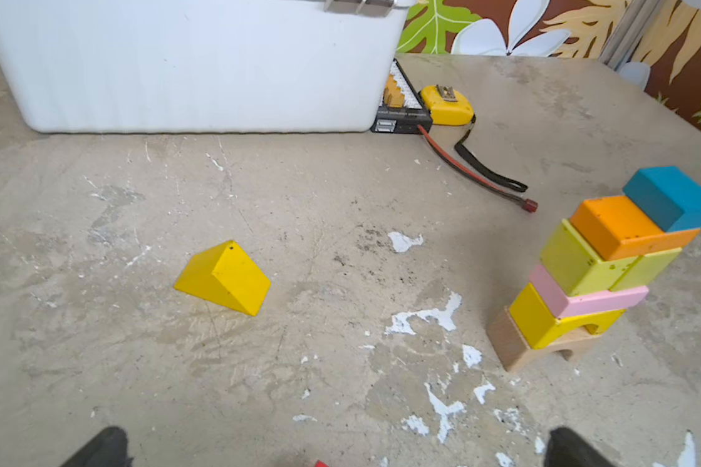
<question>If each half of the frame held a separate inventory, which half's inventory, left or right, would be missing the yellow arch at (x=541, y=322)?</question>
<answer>Left</answer>
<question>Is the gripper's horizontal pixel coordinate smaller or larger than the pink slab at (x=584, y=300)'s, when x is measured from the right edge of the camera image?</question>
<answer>Larger</answer>
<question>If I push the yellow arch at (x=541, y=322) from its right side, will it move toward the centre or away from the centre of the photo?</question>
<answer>Toward the centre</answer>
